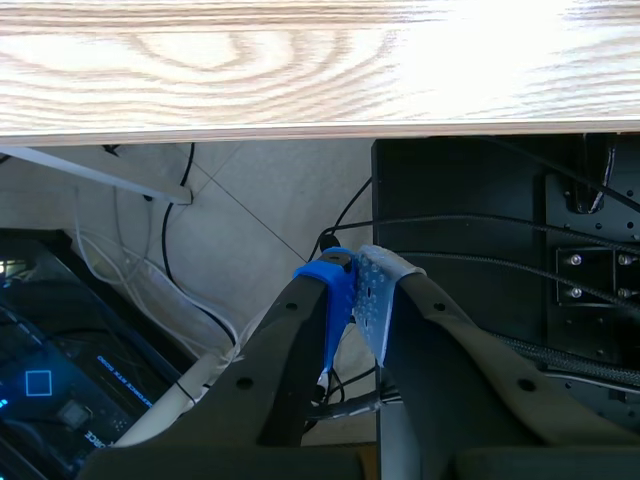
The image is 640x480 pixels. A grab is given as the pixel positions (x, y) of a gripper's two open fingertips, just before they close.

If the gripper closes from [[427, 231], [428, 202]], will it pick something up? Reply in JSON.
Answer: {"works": true}

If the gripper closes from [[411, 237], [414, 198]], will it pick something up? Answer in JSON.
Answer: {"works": true}

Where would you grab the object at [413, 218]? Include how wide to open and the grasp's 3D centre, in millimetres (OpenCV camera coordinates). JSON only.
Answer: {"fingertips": [[405, 229], [406, 207]], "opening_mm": 21, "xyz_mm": [79, -28, 373]}

